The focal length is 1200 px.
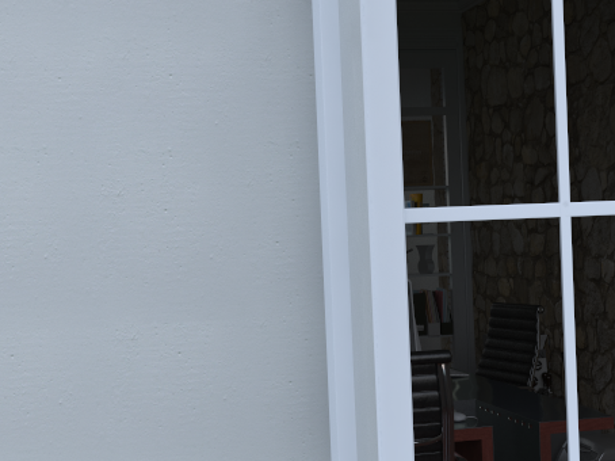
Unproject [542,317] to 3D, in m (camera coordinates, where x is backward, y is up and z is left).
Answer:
(-6.63, -0.49, -1.31)

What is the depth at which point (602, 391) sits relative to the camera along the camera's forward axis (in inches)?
233

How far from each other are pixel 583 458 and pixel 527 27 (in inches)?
98.3

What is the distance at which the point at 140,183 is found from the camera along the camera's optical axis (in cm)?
187

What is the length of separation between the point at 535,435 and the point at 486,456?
19 centimetres

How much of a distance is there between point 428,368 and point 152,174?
6.26ft

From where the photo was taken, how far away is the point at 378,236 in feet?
5.98

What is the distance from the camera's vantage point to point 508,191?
707 centimetres

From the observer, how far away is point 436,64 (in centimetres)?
772

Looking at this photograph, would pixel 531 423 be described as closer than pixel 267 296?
No

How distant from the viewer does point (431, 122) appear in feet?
28.0

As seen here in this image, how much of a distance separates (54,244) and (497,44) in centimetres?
562

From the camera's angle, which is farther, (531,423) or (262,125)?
(531,423)

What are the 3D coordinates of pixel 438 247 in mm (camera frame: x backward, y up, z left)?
(-8426, -120, -921)

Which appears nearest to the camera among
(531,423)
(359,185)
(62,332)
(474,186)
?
(359,185)

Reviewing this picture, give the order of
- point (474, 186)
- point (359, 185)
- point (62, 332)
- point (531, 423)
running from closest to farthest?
1. point (359, 185)
2. point (62, 332)
3. point (531, 423)
4. point (474, 186)

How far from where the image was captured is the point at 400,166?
1831 millimetres

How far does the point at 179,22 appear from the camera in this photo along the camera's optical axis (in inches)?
74.3

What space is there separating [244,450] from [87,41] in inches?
26.9

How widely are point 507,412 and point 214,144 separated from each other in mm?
2617

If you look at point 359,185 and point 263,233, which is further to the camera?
point 263,233

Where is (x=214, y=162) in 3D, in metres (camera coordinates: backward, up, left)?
(-1.89, 0.11, 0.15)

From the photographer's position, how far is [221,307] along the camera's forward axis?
189 cm
